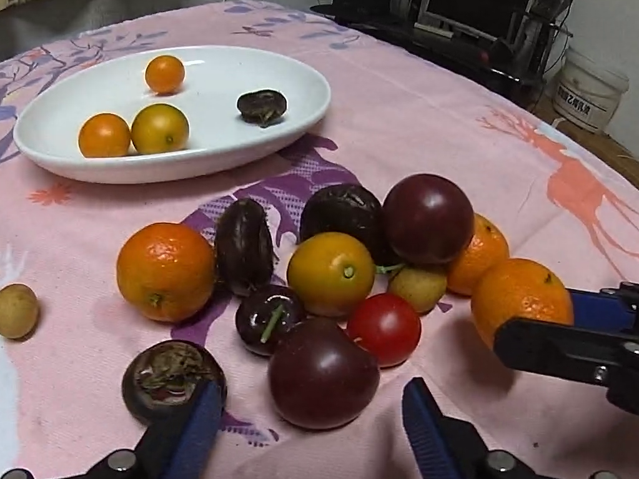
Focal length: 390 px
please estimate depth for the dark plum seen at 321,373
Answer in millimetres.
122 millimetres.

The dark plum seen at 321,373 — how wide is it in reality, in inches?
1.5 inches.

